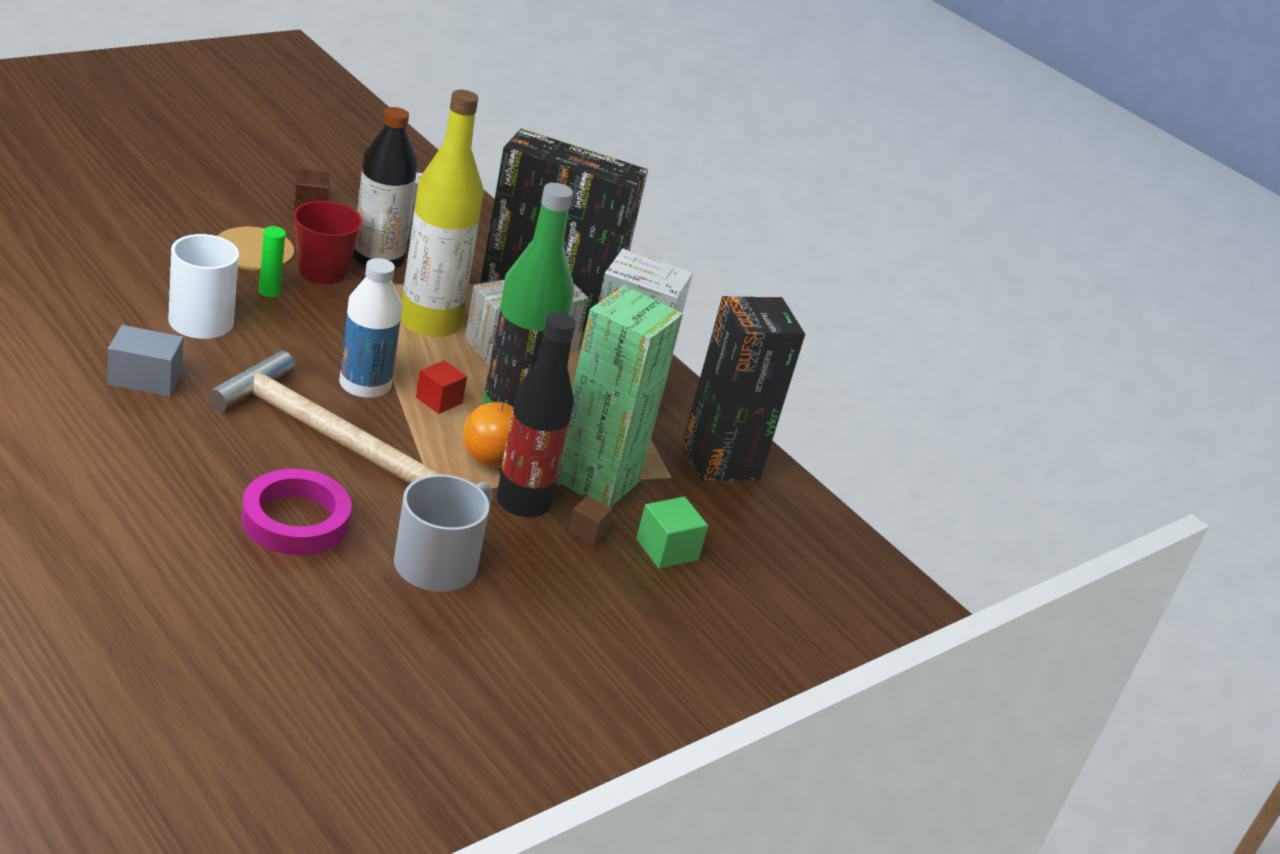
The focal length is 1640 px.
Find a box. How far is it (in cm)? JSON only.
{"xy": [617, 394], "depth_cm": 170.6}
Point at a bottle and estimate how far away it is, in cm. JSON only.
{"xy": [444, 229], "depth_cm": 189.7}
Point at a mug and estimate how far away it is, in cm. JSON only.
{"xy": [437, 546], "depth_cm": 159.1}
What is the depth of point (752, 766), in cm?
120.4
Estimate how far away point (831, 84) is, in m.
4.843
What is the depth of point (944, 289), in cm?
396.1
